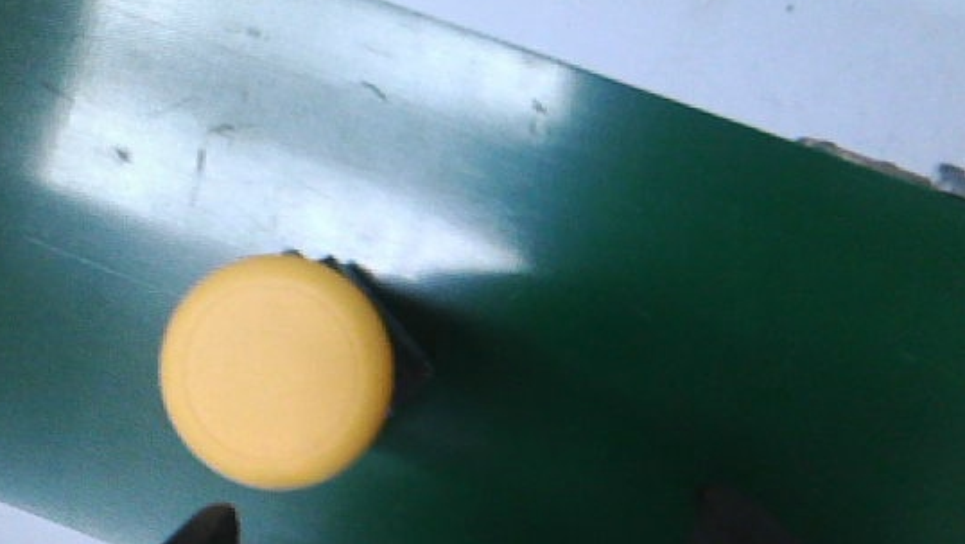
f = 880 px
- For a two-finger grasp, how wide is the yellow button, in cm? Tell me briefly.
- Probably around 3.9 cm.
- What's the distance from my viewpoint to the yellow button, in cm? Tell me briefly.
- Maybe 14.2 cm.
- Say how far the yellow button located at (277,372) is from the belt located at (644,365). (in cm) Tell me briefly.
- roughly 10.4 cm
- camera to the belt distance pls
(in cm) Tell me briefly.
- Looks like 21.4 cm.
